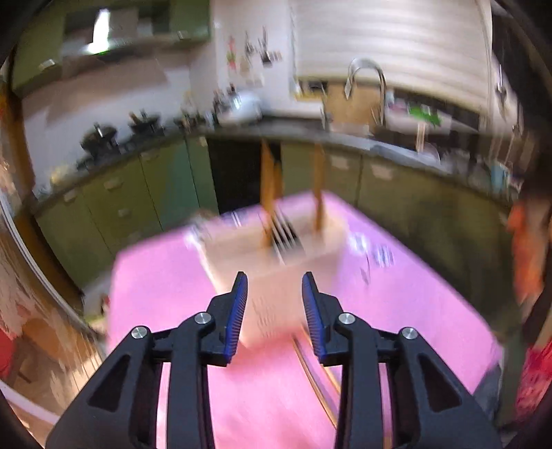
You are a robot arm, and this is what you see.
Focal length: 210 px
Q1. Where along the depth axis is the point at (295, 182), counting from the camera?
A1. About 104.2 centimeters.

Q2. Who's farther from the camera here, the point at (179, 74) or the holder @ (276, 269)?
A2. The more distant is the point at (179, 74).

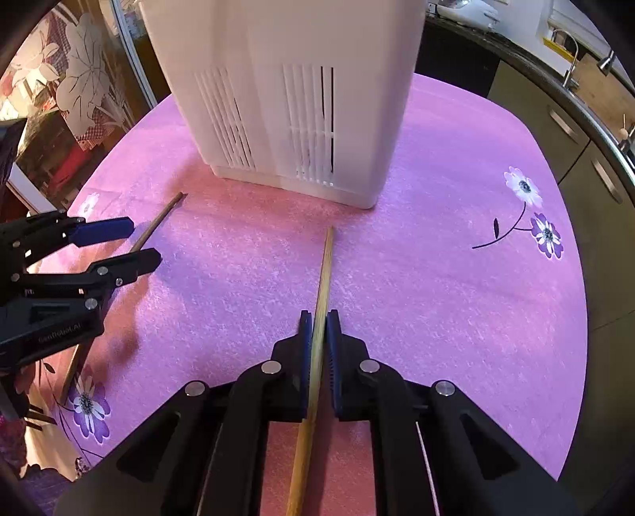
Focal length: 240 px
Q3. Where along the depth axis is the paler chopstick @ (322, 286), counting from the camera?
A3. About 13.6 centimeters.

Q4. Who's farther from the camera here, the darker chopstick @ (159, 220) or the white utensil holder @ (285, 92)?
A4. The more distant is the darker chopstick.

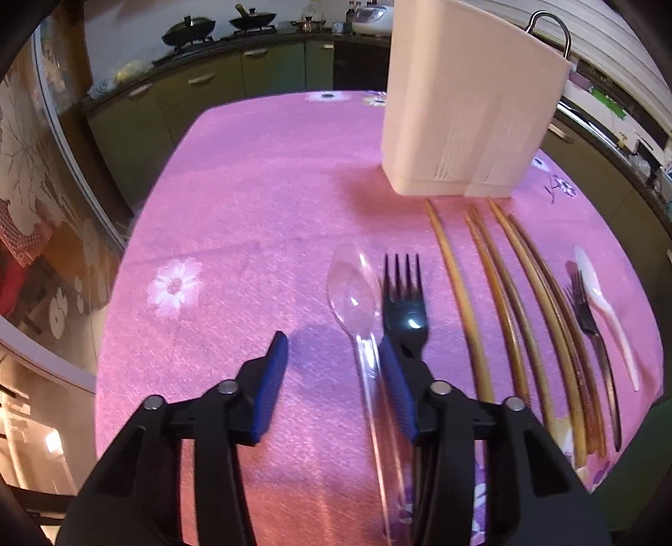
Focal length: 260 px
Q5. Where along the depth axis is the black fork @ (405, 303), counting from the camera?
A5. About 14.0 centimeters.

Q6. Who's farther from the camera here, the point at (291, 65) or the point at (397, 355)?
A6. The more distant is the point at (291, 65).

